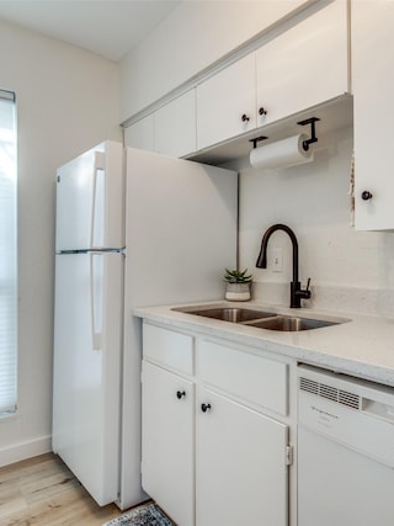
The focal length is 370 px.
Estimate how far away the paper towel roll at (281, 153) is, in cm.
159.4
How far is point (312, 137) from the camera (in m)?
1.533
